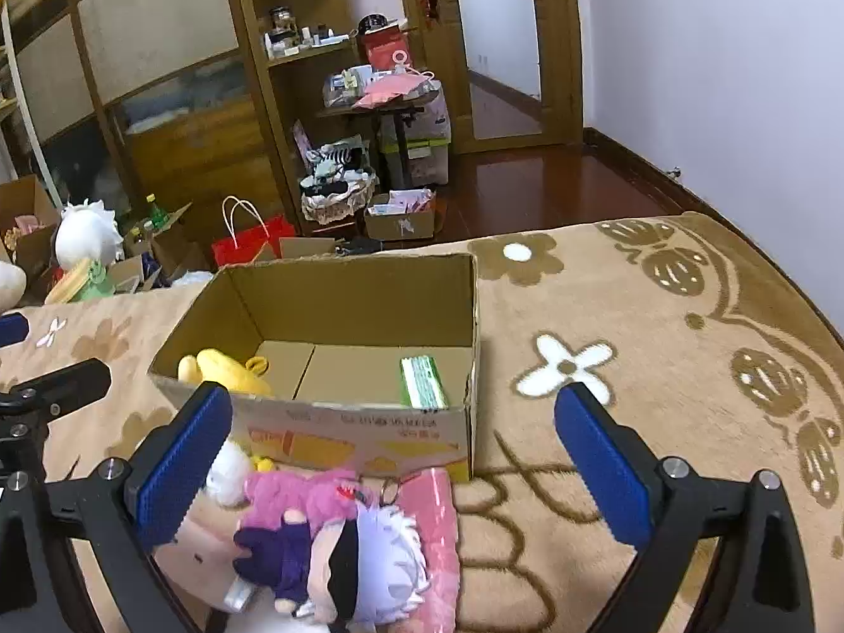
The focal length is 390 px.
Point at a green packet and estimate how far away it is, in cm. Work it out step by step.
Location: (424, 382)
Edges: (402, 387), (441, 380)
Apparent span = √((441 - 402)² + (387 - 380)²) = 40 px
True span ≈ 2.8 cm
Depth = focal length · true span / apparent span = 390 · 2.8 / 40 = 27.3 cm
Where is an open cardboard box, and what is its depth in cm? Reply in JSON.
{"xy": [332, 430], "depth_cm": 23.3}
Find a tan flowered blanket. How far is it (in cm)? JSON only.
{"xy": [617, 297], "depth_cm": 36.9}
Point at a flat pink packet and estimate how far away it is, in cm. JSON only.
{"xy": [433, 550], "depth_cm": 19.6}
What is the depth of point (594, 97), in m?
1.789
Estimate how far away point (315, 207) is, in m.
1.312
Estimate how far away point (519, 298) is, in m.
0.404
